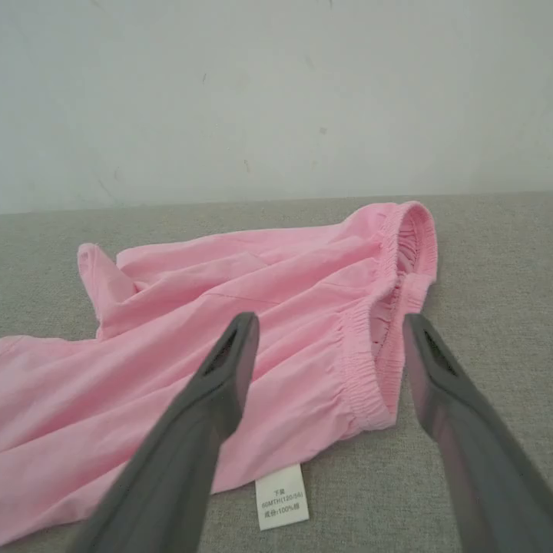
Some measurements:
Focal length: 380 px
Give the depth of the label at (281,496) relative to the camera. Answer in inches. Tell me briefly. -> The range from the camera to the label at (281,496) is 7.9 inches.
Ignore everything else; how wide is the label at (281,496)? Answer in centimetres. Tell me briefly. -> The label at (281,496) measures 2.6 centimetres across.
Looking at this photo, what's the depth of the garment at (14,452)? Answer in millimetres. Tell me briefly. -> In this image, the depth of the garment at (14,452) is roughly 212 millimetres.
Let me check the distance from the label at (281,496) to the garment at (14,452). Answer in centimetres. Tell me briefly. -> From the label at (281,496) to the garment at (14,452) it is 15.7 centimetres.
